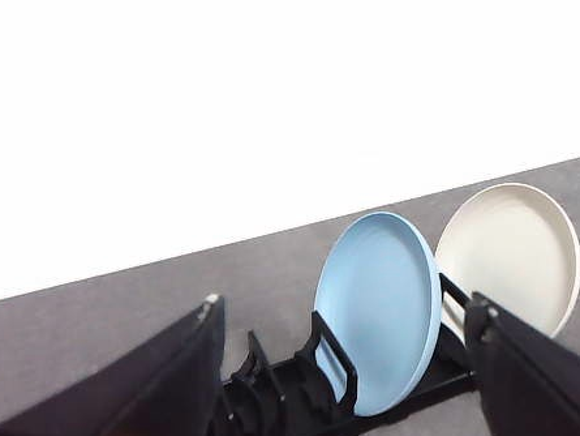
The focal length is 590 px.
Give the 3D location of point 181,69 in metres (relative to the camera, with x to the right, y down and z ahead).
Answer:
(-0.141, -0.194, 0.786)

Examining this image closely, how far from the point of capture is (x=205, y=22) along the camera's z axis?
0.770 m

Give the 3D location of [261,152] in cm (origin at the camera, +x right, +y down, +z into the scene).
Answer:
(-4.2, -9.7, 87.3)

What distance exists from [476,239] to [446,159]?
0.323 m

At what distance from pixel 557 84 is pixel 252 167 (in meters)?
0.552

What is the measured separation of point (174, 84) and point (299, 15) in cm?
19.3

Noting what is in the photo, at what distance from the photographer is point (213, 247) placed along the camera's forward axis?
0.913 m

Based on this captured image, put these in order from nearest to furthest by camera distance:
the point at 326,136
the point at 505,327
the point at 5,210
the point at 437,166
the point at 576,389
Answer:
the point at 576,389 < the point at 505,327 < the point at 5,210 < the point at 326,136 < the point at 437,166

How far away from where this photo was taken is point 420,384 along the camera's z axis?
61.5 cm

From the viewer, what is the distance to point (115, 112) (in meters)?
0.783

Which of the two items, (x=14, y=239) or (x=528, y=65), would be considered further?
(x=528, y=65)

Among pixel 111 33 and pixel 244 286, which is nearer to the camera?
pixel 111 33

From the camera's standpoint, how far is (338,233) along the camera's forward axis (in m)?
0.916

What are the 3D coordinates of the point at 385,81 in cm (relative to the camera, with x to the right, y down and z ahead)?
(14.4, -20.8, 88.5)

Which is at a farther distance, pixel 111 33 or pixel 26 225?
pixel 26 225

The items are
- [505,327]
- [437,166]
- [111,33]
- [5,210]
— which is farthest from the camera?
[437,166]

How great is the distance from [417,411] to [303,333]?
0.176 m

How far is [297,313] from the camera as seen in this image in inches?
29.79

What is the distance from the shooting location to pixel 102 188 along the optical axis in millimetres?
822

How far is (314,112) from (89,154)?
1.027ft

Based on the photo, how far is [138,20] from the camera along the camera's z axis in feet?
2.443

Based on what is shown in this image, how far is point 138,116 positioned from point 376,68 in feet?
1.133

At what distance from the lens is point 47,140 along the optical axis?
2.531 feet
